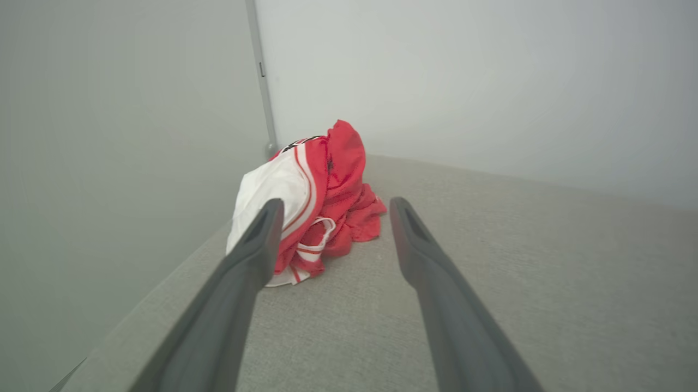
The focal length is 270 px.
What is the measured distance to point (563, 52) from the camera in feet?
1.524

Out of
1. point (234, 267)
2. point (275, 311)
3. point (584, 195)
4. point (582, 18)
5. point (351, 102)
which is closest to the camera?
point (234, 267)

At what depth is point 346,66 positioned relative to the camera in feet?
2.085

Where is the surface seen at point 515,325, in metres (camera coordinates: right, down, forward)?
(0.131, 0.109, 0.205)

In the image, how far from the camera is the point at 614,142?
19.42 inches

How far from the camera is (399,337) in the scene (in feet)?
0.664

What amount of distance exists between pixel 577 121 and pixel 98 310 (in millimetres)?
944

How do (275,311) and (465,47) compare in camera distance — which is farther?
(465,47)

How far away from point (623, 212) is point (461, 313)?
0.421m

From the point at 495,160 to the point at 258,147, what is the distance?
2.010 ft

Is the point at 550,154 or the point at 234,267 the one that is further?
the point at 550,154

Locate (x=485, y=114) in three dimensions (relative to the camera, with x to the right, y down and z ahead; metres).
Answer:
(0.291, -0.156, 0.563)

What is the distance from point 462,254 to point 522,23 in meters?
0.463

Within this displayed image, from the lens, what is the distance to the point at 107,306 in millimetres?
453

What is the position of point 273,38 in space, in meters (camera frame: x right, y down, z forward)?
(-0.190, -0.380, 0.672)

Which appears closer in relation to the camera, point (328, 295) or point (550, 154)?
point (328, 295)

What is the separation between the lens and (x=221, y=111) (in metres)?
0.621

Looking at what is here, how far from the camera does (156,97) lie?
481mm

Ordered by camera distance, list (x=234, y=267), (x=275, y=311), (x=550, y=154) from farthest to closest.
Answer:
(x=550, y=154)
(x=275, y=311)
(x=234, y=267)

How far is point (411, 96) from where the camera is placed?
0.608m

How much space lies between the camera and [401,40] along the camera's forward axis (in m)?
0.562

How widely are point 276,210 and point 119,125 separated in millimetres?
502

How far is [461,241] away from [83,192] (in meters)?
0.550
